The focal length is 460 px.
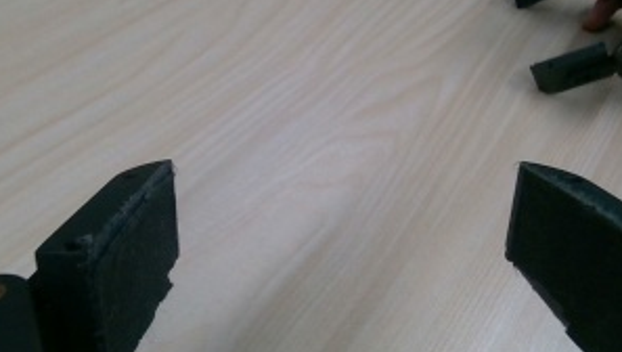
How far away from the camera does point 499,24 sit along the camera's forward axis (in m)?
0.32

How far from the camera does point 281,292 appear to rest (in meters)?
0.20

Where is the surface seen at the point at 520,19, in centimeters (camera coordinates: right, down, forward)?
(15.3, -11.5, 33.0)

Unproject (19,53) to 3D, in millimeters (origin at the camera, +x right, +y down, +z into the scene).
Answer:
(-166, -70, 252)

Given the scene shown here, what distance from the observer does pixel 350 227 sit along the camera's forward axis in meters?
0.22

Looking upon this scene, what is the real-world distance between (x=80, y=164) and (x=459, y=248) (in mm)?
190

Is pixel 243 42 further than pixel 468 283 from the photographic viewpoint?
Yes

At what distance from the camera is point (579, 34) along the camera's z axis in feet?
1.08

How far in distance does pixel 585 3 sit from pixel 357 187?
0.27 m

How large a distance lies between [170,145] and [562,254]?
192 mm

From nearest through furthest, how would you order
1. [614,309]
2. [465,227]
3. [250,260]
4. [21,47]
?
1. [614,309]
2. [250,260]
3. [465,227]
4. [21,47]

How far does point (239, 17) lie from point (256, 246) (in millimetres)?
159

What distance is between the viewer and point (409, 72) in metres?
0.28

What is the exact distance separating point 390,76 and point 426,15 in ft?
0.23

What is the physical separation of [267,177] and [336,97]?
0.225 ft

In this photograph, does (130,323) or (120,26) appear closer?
(130,323)

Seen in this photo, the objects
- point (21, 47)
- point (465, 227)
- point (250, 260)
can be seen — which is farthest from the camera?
point (21, 47)

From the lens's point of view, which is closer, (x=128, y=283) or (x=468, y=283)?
(x=128, y=283)

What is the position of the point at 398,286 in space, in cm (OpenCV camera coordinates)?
(4.0, 5.0, 21.0)

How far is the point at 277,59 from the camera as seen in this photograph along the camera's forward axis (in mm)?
276

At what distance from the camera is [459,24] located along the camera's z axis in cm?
31.8

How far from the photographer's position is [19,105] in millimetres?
234

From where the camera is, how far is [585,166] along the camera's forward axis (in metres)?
0.26
